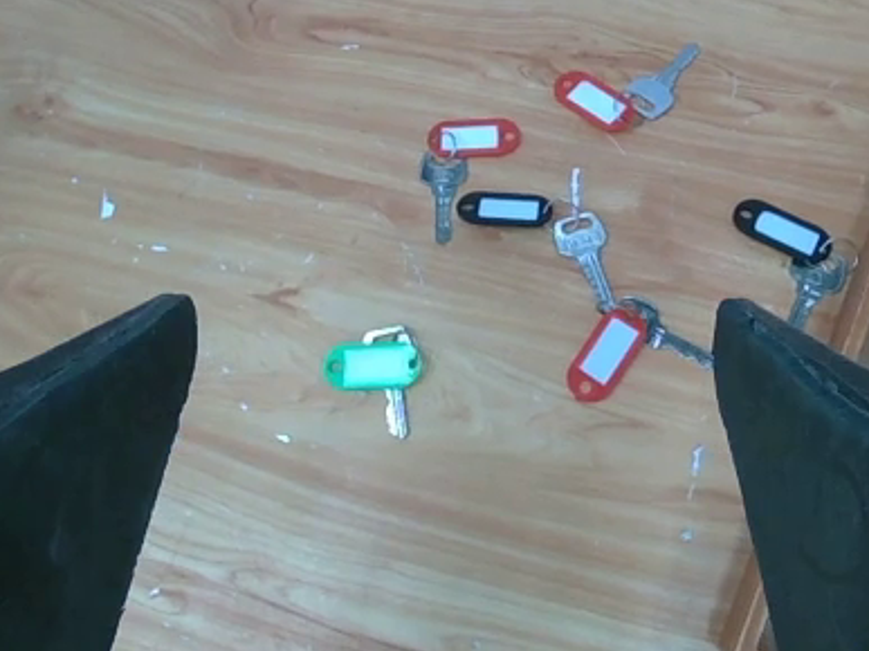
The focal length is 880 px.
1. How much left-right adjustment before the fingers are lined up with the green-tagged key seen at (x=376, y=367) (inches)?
About 1.8 in left, I think.
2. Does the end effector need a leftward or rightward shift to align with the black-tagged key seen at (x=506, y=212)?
Hmm, right.
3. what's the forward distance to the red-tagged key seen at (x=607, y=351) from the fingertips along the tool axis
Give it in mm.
Estimated 132 mm.
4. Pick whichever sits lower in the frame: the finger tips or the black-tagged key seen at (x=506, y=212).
The finger tips are lower in the frame.
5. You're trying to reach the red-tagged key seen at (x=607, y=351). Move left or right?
The answer is right.
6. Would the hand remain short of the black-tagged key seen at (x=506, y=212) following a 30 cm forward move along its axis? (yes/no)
No
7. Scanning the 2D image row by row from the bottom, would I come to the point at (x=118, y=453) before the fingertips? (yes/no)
Yes.
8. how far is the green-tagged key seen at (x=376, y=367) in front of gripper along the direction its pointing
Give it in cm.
Approx. 12.9 cm.
